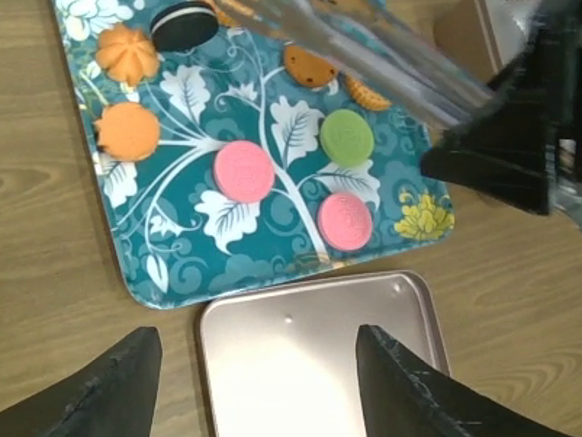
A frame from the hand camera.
Prompt: Suppose a robot must pull the orange cookie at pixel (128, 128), not push it, so it lines up with the image centre. Which side of the orange cookie should the gripper hold, right or left?
Response: right

Prompt: If this photo were mirrored horizontally, on which side of the orange cookie would the gripper appear, right or left?
Response: left

